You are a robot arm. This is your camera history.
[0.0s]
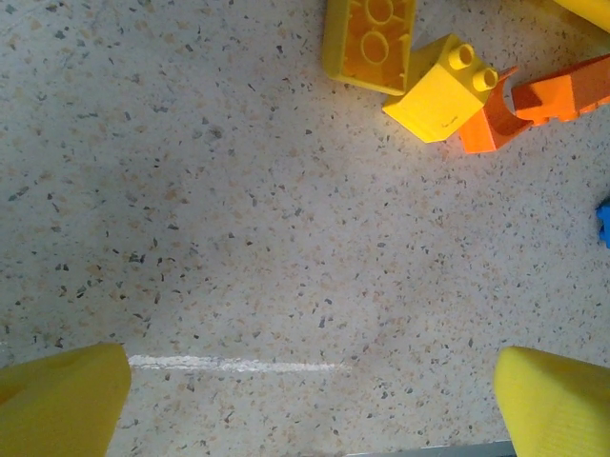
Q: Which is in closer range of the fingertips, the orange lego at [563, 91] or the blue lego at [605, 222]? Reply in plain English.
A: Between the orange lego at [563, 91] and the blue lego at [605, 222], the closer to the fingers is the orange lego.
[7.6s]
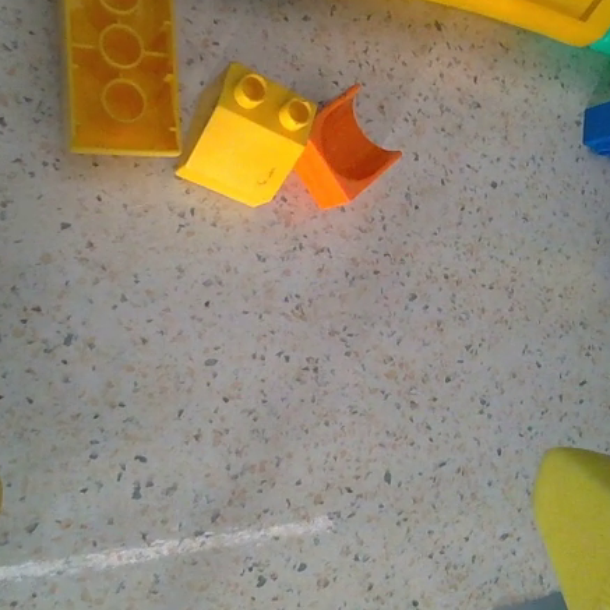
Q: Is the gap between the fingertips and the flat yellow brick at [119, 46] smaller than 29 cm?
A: Yes
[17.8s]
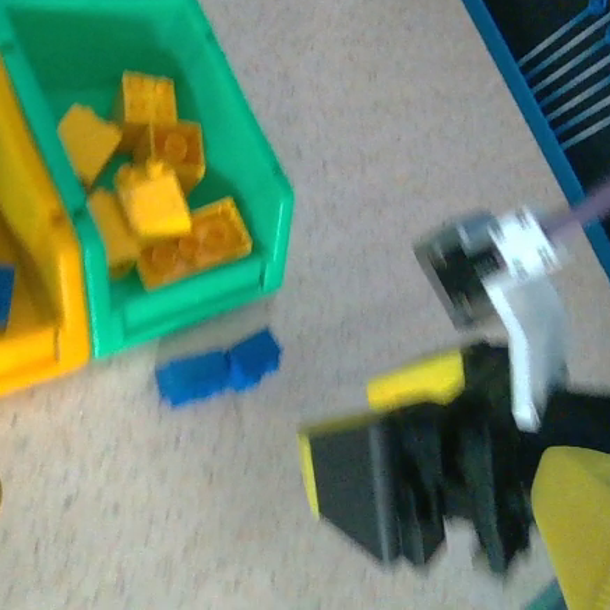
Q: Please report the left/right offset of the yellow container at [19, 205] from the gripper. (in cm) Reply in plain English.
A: Centering the tool tip on the yellow container at [19, 205] calls for a sideways translation of 11.3 cm to the left.
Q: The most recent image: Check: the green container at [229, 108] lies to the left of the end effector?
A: Yes
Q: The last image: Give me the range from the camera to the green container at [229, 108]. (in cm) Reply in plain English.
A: The green container at [229, 108] lies at roughly 30.6 cm from the camera.
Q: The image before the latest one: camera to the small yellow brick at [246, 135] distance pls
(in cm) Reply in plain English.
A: The small yellow brick at [246, 135] appears at a camera distance of 16.7 cm.
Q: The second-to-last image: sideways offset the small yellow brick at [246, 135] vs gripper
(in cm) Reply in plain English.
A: Seen from the wrist camera, the small yellow brick at [246, 135] is offset from the fingertips by 0.6 cm to the left.
